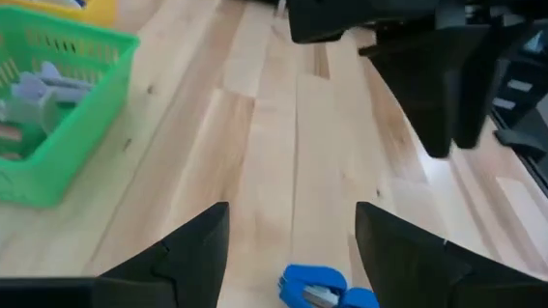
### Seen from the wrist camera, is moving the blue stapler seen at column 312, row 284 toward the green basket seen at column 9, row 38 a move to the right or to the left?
Left

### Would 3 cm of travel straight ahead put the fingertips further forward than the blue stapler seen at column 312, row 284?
Nope

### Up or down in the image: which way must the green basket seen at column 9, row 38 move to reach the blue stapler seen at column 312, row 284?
Down

